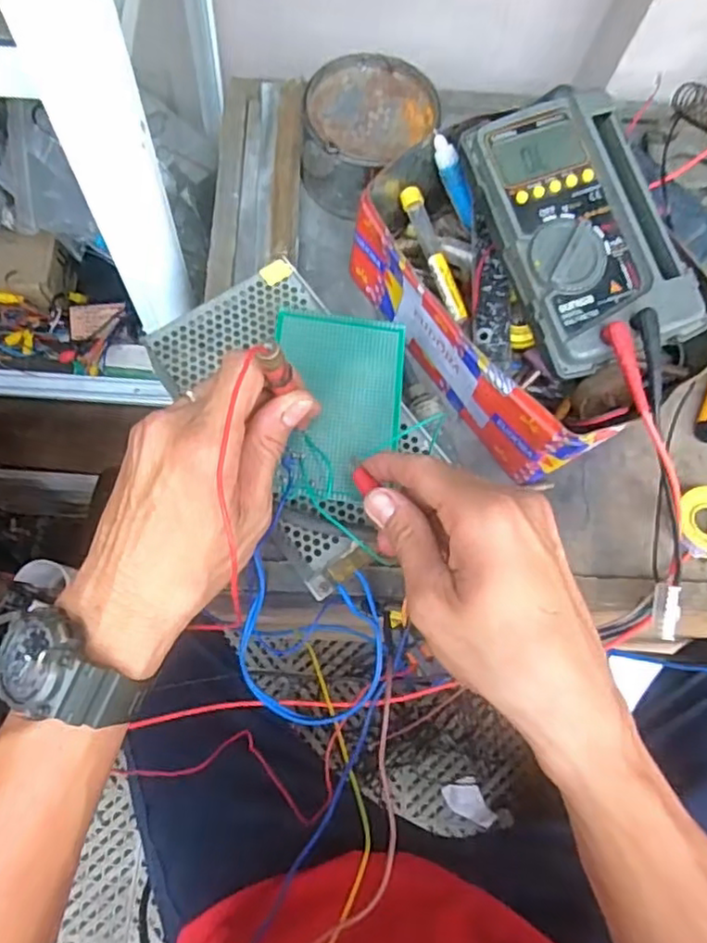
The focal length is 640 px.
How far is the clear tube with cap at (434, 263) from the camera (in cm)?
45.1
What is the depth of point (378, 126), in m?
0.47
